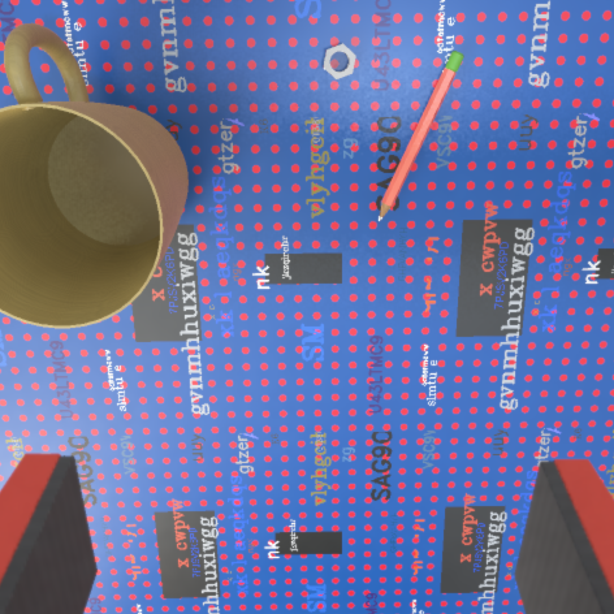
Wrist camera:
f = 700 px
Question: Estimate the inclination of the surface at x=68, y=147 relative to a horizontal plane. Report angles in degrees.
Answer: 0

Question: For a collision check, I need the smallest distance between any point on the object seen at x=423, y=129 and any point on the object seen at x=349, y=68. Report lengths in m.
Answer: 0.045

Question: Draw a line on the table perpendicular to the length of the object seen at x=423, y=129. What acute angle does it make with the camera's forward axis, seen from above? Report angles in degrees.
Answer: 67

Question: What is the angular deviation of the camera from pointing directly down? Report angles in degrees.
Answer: 19

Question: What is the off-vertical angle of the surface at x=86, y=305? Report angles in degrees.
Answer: 2

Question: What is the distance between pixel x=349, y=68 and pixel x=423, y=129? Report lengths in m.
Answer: 0.053

